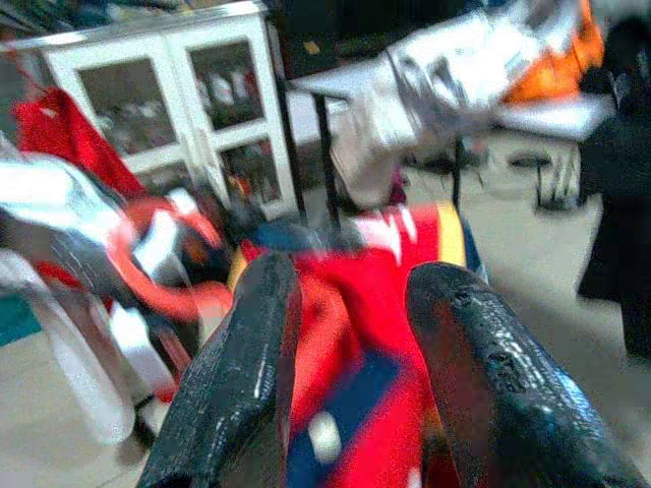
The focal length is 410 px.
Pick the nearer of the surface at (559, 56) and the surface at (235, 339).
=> surface at (235, 339)
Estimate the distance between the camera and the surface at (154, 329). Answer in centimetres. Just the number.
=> 19.5
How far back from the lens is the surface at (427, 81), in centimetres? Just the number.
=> 66.8
